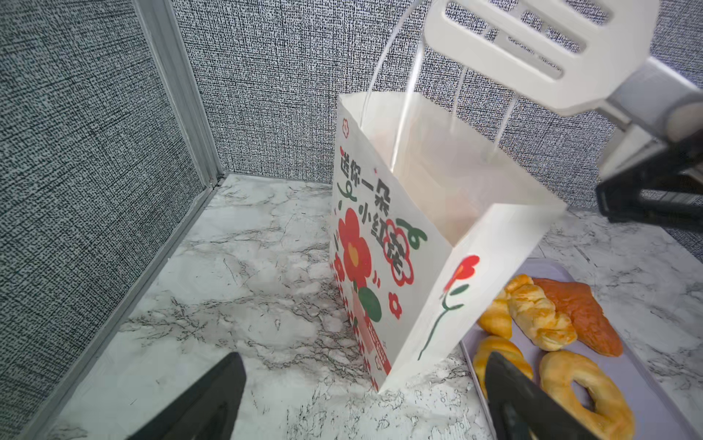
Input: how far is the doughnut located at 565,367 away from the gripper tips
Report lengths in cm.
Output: 38.6 centimetres
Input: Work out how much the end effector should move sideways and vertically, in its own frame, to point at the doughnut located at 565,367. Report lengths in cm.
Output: right by 27.8 centimetres; down by 22.2 centimetres
